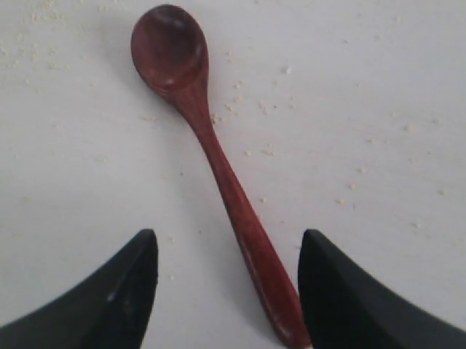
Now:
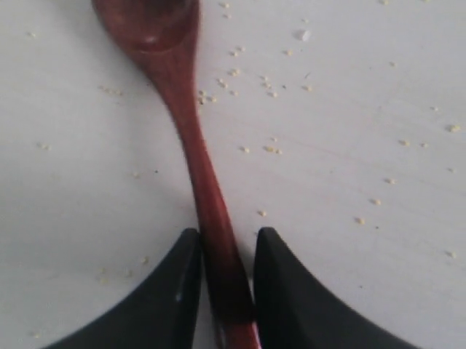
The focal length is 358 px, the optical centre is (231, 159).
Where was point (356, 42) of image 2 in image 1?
[328, 72]
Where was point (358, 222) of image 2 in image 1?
[338, 203]
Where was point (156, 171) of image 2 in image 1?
[182, 174]
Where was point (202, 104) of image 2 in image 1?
[214, 123]
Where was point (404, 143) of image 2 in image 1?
[370, 142]
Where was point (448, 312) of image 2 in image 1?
[416, 268]
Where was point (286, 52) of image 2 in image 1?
[275, 82]
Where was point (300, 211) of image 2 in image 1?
[292, 196]
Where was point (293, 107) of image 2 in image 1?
[282, 121]
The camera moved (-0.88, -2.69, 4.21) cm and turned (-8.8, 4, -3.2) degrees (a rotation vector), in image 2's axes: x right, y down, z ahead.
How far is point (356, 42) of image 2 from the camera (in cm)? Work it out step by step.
Same point in image 1: (328, 72)
Lens distortion: small
Without the rotation = (328, 72) rotated by (8.8, -4, 3.2) degrees = (312, 18)
Disparity in x = 312 − 356 = -44 px
Pixels from centre = 312 − 231 = 81 px
Depth = (focal length × move right − pixels from centre × move ahead) / disparity = (358 × (-0.88) − 81 × 4.21) / (-44) = (-315.04 − 341.01) / (-44) = -656.05 / (-44) = 14.9 cm
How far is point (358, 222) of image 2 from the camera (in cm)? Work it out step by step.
Same point in image 1: (338, 203)
Lens distortion: small
Without the rotation = (338, 203) rotated by (8.8, -4, 3.2) degrees = (309, 153)
Disparity in y = 153 − 222 = -69 px
Pixels from centre = 153 − 159 = -6 px
Depth = (focal length × move down − pixels from centre × move ahead) / disparity = (358 × (-2.69) − (-6) × 4.21) / (-69) = (-963.02 − (-25.26)) / (-69) = -937.76 / (-69) = 13.6 cm
